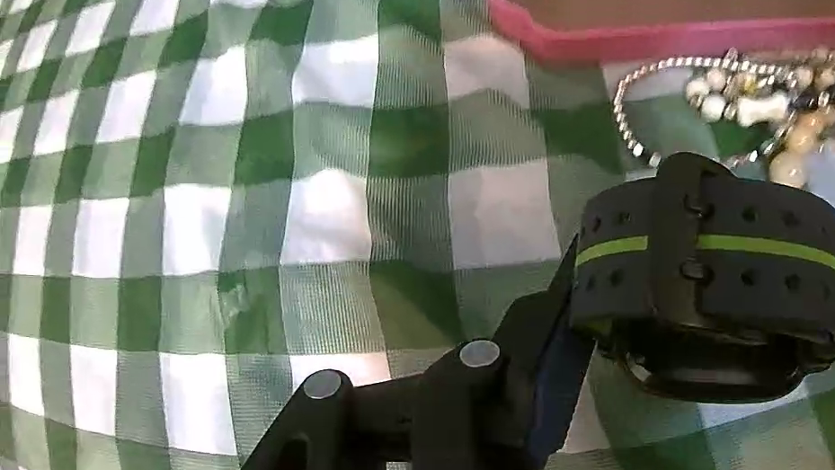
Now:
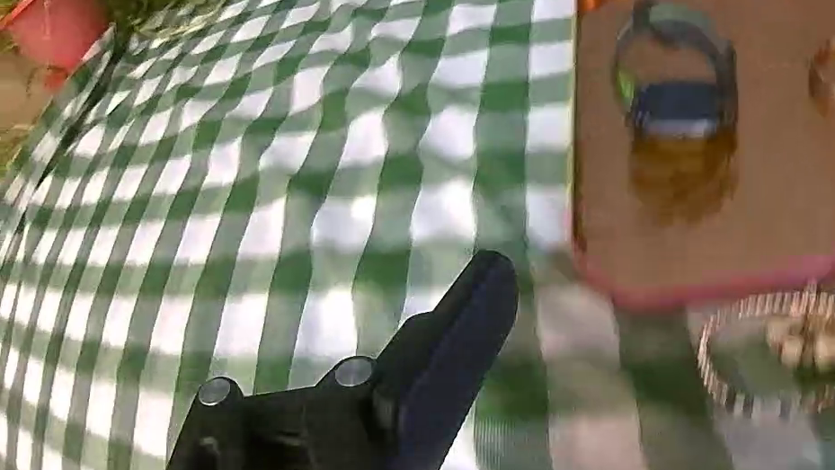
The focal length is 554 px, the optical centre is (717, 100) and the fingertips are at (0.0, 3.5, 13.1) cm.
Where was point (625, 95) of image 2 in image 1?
out of view
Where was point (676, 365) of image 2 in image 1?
[590, 111]
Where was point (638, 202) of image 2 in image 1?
out of view
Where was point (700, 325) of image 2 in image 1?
[617, 76]
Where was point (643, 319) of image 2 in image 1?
[556, 68]
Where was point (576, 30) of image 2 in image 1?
out of view
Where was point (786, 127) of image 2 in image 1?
out of view
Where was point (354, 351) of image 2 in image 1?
[242, 112]
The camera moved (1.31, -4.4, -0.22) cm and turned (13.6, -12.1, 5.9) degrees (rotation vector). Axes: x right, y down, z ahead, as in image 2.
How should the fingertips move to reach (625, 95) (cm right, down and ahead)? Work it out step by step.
Same point in image 1: out of view, so can't triangulate
Depth: about 26.6 cm
Right of the camera = (x - centre x) * depth / focal length = (625 - 717) * 26.6 / 554 = -4.4 cm
Down from the camera = (y - centre y) * depth / focal length = (95 - 100) * 26.6 / 554 = -0.2 cm
Offset = (right, down, depth) - fingertips = (-4.4, -0.2, 26.6) - (0.0, 3.5, 13.1) = (-4.4, -3.7, 13.5) cm
Between the fingers? no
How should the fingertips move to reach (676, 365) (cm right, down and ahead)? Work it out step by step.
Same point in image 1: (590, 111)
Lens distortion: too large to triangulate
Depth: about 17.9 cm
Right of the camera: about -1.5 cm
Down from the camera: about 9.4 cm
Offset = (right, down, depth) - fingertips = (-1.5, 9.4, 17.9) - (0.0, 3.5, 13.1) = (-1.5, 5.9, 4.8) cm
Between the fingers? no
